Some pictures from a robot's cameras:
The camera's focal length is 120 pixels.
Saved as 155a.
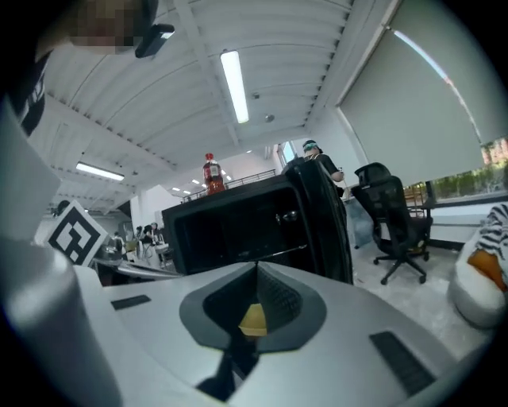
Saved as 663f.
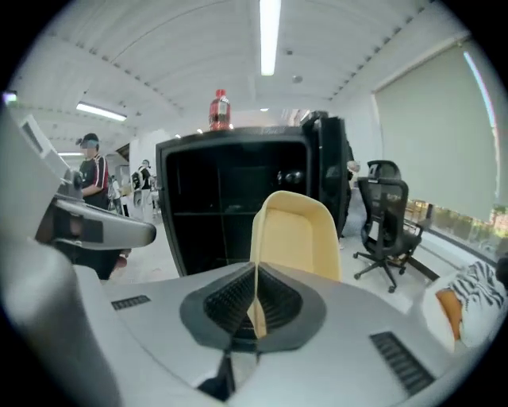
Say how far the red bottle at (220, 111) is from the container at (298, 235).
1 foot.

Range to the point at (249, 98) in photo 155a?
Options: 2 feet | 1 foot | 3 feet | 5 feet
5 feet

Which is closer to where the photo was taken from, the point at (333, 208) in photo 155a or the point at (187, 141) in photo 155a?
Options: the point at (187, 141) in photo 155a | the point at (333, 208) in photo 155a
the point at (333, 208) in photo 155a

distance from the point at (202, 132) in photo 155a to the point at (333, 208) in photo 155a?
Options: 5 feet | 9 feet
9 feet

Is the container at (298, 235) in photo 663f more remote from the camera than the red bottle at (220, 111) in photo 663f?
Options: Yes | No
No

